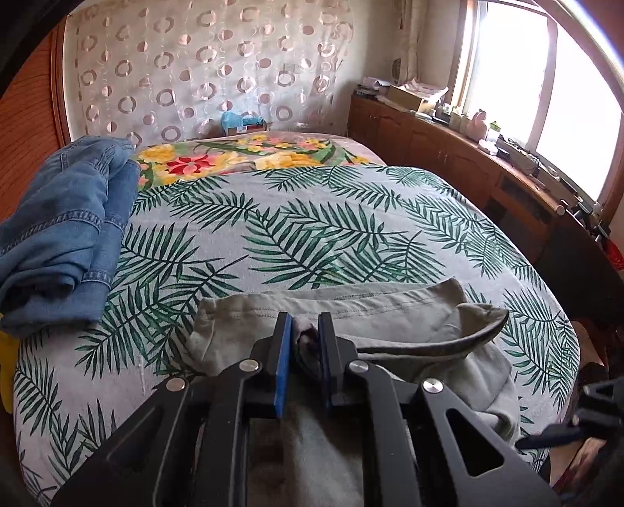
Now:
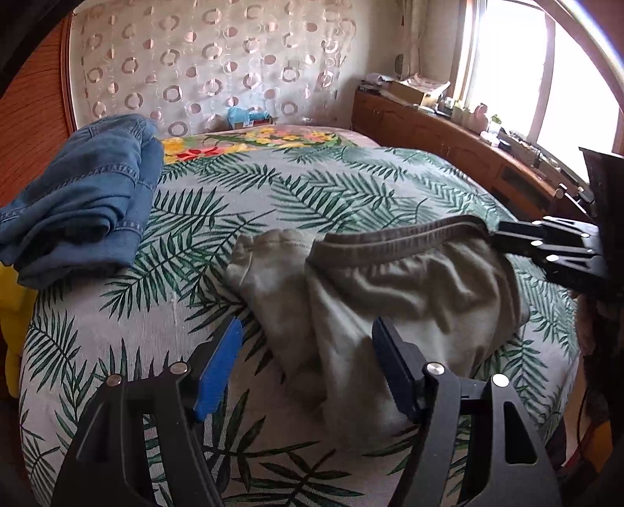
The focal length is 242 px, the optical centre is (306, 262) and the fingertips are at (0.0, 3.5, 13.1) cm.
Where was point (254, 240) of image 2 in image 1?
[217, 305]
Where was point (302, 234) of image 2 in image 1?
[269, 299]
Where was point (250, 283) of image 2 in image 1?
[212, 360]
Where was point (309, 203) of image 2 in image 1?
[285, 247]
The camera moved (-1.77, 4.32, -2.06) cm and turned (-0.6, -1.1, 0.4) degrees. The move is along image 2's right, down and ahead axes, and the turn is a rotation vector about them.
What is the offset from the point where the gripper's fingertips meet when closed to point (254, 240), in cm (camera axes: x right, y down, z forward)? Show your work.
Match in image 1: (217, 305)
Lens distortion: small
With the camera's turn undone = (217, 305) rotated by (0.6, 1.1, -0.4) degrees = (223, 303)
Disparity in y = 303 - 240 = 63 px
Pixels from centre = 303 - 262 = 41 px
Depth = (focal length * move down - pixels from centre * move ahead) / disparity = (242 * 4.32 - 41 * (-2.06)) / 63 = (1045.44 - (-84.46)) / 63 = 1129.9 / 63 = 17.9 cm
Right of the camera = (x - centre x) * depth / focal length = (254 - 306) * 17.9 / 242 = -3.8 cm
Down from the camera = (y - centre y) * depth / focal length = (240 - 262) * 17.9 / 242 = -1.6 cm
Offset = (right, down, depth) - fingertips = (-3.8, -1.6, 17.9) - (0.0, 3.5, 13.1) = (-3.8, -5.1, 4.8) cm
Between the fingers? no
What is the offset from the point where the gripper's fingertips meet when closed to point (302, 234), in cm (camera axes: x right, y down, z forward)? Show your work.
Match in image 1: (269, 299)
Lens distortion: small
With the camera's turn undone = (269, 299) rotated by (0.6, 1.1, -0.4) degrees = (274, 297)
Disparity in y = 297 - 234 = 63 px
Pixels from centre = 297 - 262 = 35 px
Depth = (focal length * move down - pixels from centre * move ahead) / disparity = (242 * 4.32 - 35 * (-2.06)) / 63 = (1045.44 - (-72.1)) / 63 = 1117.54 / 63 = 17.7 cm
Right of the camera = (x - centre x) * depth / focal length = (302 - 306) * 17.7 / 242 = -0.3 cm
Down from the camera = (y - centre y) * depth / focal length = (234 - 262) * 17.7 / 242 = -2.0 cm
Offset = (right, down, depth) - fingertips = (-0.3, -2.0, 17.7) - (0.0, 3.5, 13.1) = (-0.3, -5.5, 4.6) cm
Between the fingers? no
